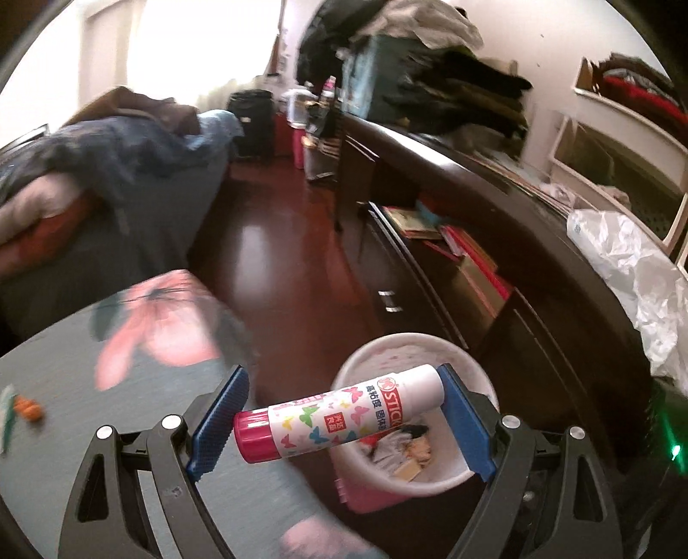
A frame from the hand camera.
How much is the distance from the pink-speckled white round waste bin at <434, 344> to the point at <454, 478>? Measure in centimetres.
A straight line from the pink-speckled white round waste bin at <434, 344> to the point at <454, 478> would be 19.4 centimetres long.
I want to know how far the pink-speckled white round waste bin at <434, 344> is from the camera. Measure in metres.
Looking through the camera, the pink-speckled white round waste bin at <434, 344> is about 0.360 metres away.
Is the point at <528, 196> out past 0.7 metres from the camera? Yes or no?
No.
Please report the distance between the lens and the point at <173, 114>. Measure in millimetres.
The point at <173, 114> sits 545 millimetres from the camera.
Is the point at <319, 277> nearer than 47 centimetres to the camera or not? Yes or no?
No.
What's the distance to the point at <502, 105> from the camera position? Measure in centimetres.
From where the picture was taken, the point at <502, 105> is about 39.1 centimetres away.
